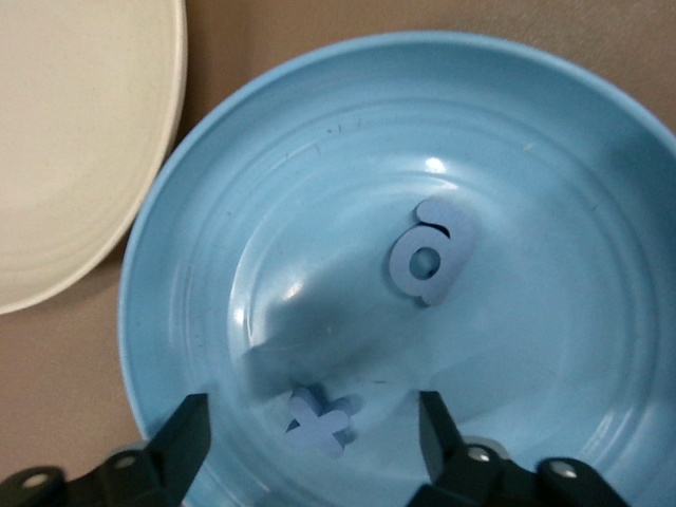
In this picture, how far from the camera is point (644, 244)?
13.0 cm
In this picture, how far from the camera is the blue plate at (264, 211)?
15.4 cm
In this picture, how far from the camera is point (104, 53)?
15.6 cm
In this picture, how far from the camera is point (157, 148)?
13.2 cm
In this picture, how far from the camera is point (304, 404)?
15.6 cm
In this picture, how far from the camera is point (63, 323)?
18.2 cm
